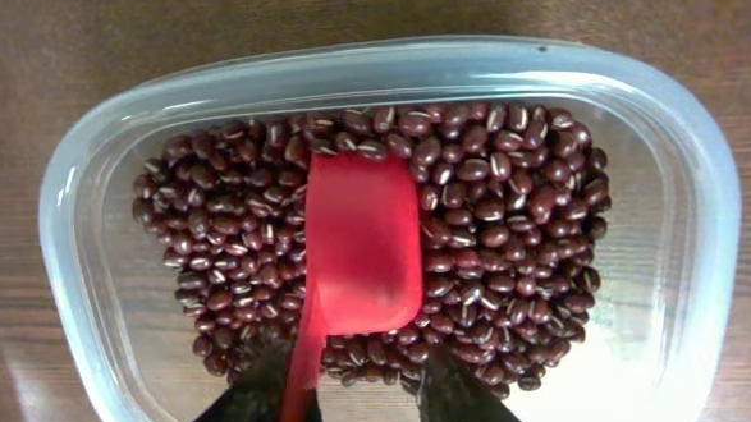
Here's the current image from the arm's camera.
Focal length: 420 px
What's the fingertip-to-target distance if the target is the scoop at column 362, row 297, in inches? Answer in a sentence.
The distance separating the scoop at column 362, row 297 from the fingertips is 0.6 inches.
